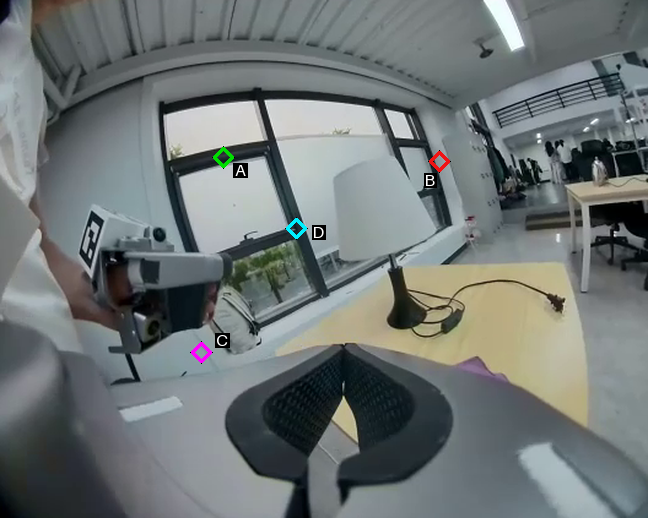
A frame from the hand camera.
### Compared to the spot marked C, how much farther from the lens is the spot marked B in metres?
About 1.42 metres.

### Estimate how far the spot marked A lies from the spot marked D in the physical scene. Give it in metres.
About 0.87 metres.

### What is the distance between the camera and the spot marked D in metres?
About 1.63 metres.

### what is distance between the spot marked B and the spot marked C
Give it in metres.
About 3.75 metres.

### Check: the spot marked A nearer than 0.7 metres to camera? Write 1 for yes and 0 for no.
0

